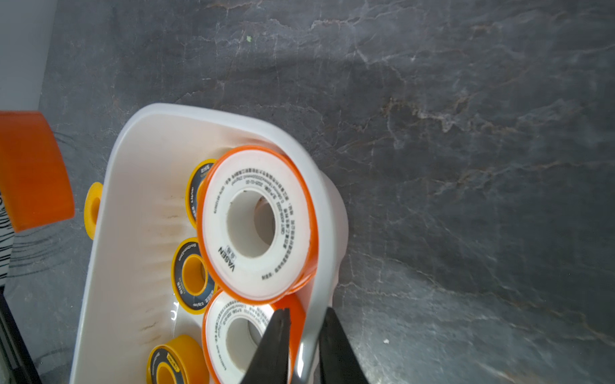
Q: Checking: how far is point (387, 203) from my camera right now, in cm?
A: about 13.4 cm
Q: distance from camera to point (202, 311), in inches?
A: about 6.5 in
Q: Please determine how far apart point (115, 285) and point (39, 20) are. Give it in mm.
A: about 505 mm
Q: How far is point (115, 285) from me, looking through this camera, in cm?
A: about 16.4 cm
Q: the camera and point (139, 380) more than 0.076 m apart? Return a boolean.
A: true
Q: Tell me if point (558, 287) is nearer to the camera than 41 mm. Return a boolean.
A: false
